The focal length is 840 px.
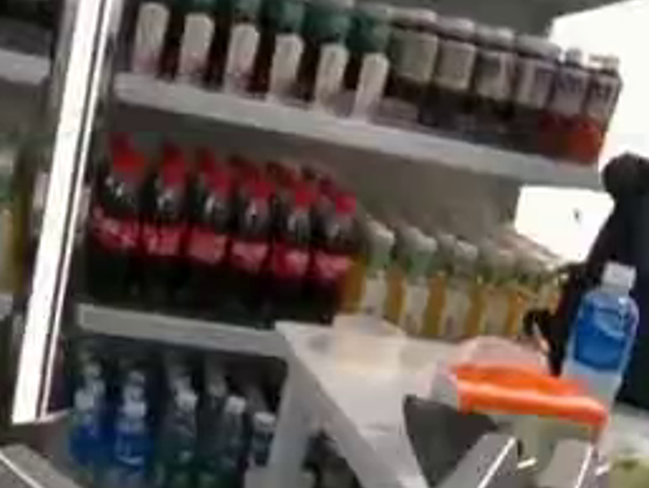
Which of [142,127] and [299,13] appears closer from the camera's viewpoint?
[299,13]

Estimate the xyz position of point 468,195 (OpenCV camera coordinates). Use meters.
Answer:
(0.297, -0.101, 1.818)

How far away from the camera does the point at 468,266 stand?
1473mm

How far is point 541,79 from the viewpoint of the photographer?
1.469 meters

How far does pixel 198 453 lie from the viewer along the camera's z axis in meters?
1.367

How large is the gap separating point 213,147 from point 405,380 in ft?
2.319

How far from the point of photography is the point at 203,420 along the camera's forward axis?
1.355 m

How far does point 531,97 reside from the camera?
146.9 cm

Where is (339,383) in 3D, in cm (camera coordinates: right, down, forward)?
(1.5, 16.5, 100.3)

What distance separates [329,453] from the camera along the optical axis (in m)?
1.447

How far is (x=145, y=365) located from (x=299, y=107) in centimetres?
53.5

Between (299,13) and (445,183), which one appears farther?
(445,183)

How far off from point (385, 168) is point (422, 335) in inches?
16.54

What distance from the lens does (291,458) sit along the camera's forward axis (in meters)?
1.208

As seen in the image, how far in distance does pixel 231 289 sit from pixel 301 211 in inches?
6.77

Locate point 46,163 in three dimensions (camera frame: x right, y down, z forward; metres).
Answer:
(-0.370, -0.107, 1.077)

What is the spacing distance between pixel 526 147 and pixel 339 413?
2.529 feet

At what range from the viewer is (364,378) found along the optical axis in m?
1.046

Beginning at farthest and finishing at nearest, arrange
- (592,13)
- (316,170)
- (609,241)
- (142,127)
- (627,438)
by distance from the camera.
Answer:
(592,13)
(316,170)
(142,127)
(609,241)
(627,438)

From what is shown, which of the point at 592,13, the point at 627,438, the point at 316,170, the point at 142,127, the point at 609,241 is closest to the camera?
the point at 627,438

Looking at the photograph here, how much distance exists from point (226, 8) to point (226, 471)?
0.751 metres

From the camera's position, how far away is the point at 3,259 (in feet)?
4.013

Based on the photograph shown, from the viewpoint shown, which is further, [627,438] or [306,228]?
[306,228]
